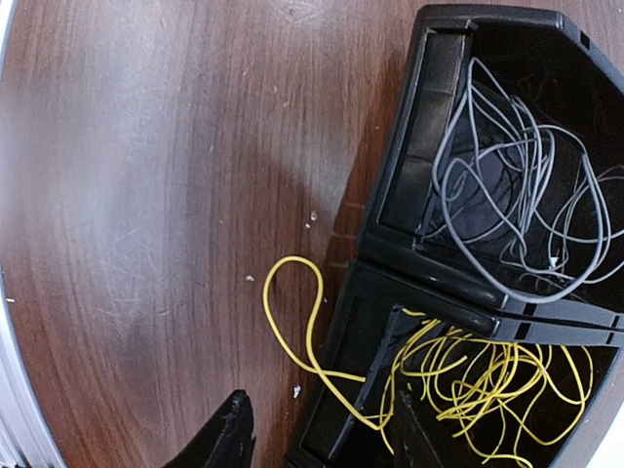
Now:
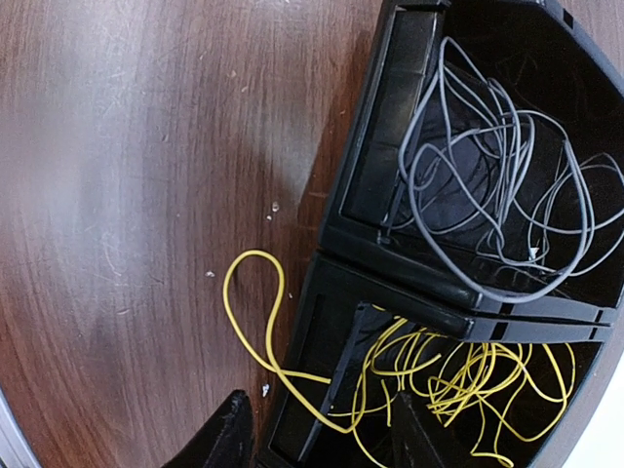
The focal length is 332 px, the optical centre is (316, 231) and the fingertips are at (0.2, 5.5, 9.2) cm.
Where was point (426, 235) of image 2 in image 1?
[458, 241]
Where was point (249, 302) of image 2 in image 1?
[286, 306]
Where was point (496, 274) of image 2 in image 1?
[519, 280]
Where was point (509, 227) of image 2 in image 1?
[531, 237]
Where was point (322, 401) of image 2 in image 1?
[356, 399]
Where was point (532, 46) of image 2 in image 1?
[552, 65]
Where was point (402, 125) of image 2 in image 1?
[433, 140]
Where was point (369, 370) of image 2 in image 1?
[397, 372]
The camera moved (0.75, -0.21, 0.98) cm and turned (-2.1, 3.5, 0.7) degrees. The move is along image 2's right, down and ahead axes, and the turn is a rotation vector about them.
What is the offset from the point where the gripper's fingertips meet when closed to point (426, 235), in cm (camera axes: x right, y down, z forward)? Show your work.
In image 1: (458, 241)
Lens distortion: small
Without the rotation = (458, 241) rotated by (2.1, -3.5, -0.7) degrees = (435, 227)
Shift in x = 435 - 426 = 9 px, too small to triangulate
Depth by eye ≈ 9.8 cm
Right of the camera ≈ 3.4 cm
Down from the camera ≈ 0.1 cm
Offset = (right, down, depth) - fingertips = (3.4, 0.1, 9.8) - (0.2, 5.5, 9.2) = (3.2, -5.4, 0.6) cm
Would the fingertips close on that exact spot? no
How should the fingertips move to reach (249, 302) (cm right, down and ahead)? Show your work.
In image 1: (286, 306)
Lens distortion: small
Without the rotation = (286, 306) rotated by (2.1, -3.5, -0.7) degrees = (267, 294)
Shift in x = 267 - 249 = 18 px
Pixels from centre = 267 - 316 = -49 px
Depth = (focal length × move right - pixels from centre × move ahead) / shift = (332 × 0.75 - (-49) × 0.98) / 18 = (249 - (-48.02)) / 18 = 297.02 / 18 = 16.5 cm
Right of the camera ≈ -3.5 cm
Down from the camera ≈ 3.6 cm
Offset = (right, down, depth) - fingertips = (-3.5, 3.6, 16.5) - (0.2, 5.5, 9.2) = (-3.7, -1.9, 7.3) cm
Would the fingertips close on that exact spot? no
